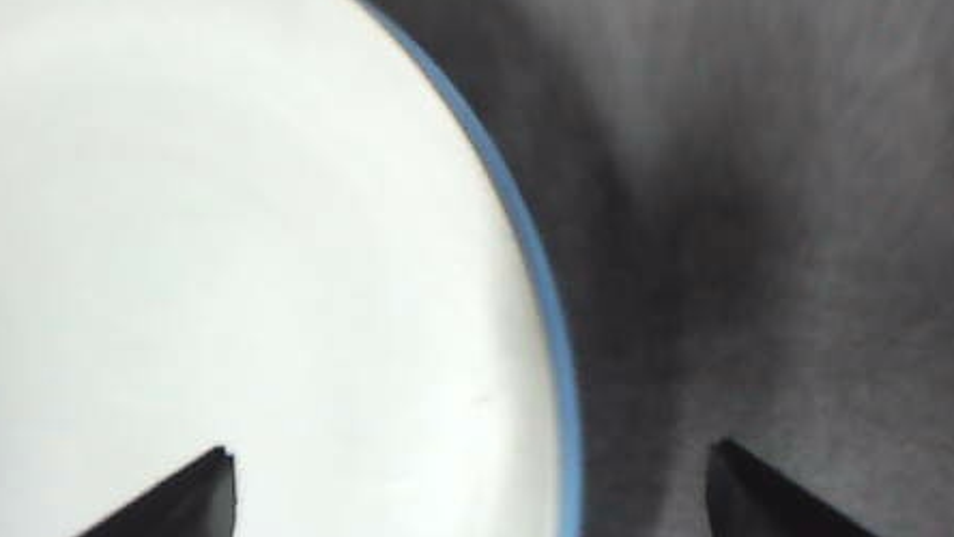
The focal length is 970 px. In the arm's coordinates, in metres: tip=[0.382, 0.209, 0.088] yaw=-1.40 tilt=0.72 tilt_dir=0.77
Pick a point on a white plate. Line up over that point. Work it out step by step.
White plate: at (89, 269)
Going straight down, the gripper lands at: (563, 471)
Error right in the picture ≈ -0.110 m
Error up in the picture ≈ 0.040 m
Picture right, in the arm's axes = (cos(yaw), sin(yaw)) = (cos(-1.40), sin(-1.40)) = (0.170, -0.985)
Picture up, in the arm's axes = (-sin(yaw), cos(yaw)) = (0.985, 0.170)
Move = error right × picture right + error up × picture up = -0.110 × (0.170, -0.985) + 0.040 × (0.985, 0.170) = (0.021, 0.115) m
Goal = tip + move = (0.382, 0.209) + (0.021, 0.115) = (0.403, 0.324) m
Distance to move = √(0.021² + 0.115²) = 0.117 m
Lined up to begin with (within 0.02 m)? 0.117 ≥ 0.02, so no
